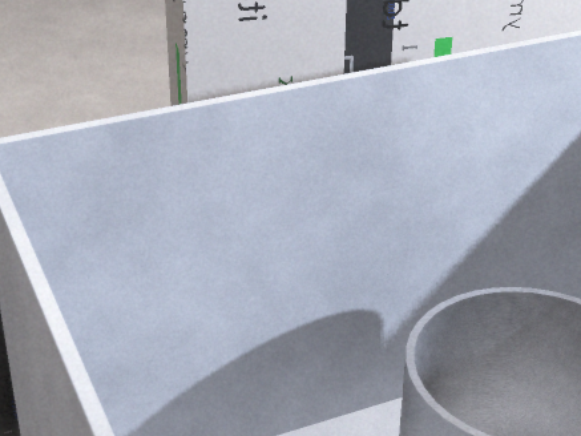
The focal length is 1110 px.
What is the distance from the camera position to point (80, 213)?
0.392m

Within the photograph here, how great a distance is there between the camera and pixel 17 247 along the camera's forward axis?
0.315 m

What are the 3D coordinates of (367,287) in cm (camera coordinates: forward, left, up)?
(46.7, -3.2, -2.9)

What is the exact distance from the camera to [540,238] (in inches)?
19.53

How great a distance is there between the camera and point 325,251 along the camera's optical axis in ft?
1.469

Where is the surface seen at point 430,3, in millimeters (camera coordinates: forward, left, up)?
(560, -70, 108)

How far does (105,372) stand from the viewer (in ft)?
1.420

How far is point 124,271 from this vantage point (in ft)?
1.352

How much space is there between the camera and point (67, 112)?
75.4 centimetres

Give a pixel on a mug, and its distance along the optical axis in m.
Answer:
(523,388), 0.457 m

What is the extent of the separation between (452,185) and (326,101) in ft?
0.253

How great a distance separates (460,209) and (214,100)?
12.8cm

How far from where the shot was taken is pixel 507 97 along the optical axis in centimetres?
44.6
